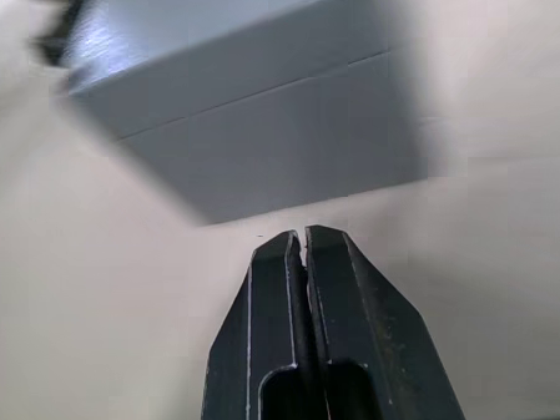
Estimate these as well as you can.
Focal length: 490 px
spatial distance the box at x=242, y=91 to point x=427, y=369: 5.1 centimetres
point x=329, y=111 camera depth: 8.9 centimetres
the box at x=242, y=91 z distance from camera: 8.1 centimetres
deeper object, point x=427, y=369 vs point x=222, y=238: point x=222, y=238
point x=212, y=405 camera distance: 6.1 centimetres
